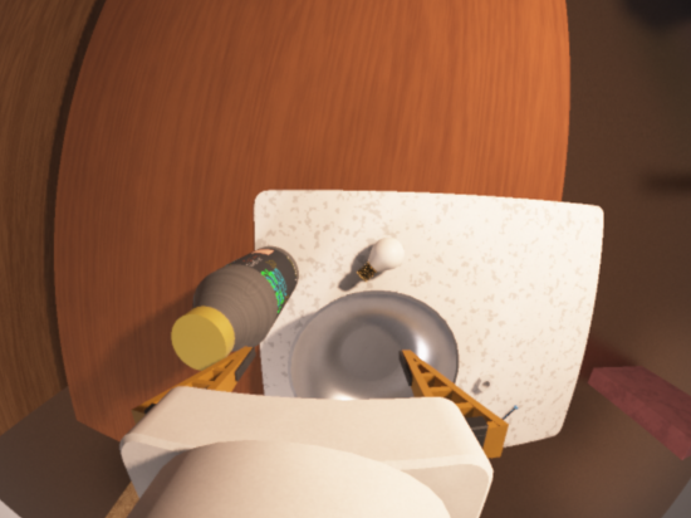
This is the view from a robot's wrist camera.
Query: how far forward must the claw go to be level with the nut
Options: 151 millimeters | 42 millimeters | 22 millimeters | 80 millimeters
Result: 151 millimeters
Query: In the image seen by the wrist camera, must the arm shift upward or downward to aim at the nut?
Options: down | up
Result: down
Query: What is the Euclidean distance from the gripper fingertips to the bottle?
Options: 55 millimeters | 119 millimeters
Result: 55 millimeters
